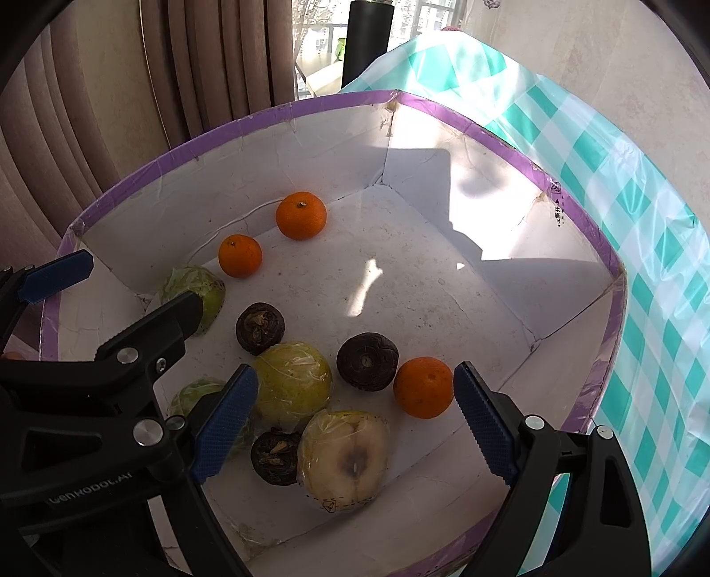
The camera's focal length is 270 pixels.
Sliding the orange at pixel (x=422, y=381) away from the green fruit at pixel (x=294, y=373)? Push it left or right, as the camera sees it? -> right
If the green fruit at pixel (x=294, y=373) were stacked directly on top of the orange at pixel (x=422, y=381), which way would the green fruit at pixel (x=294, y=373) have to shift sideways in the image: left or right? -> right
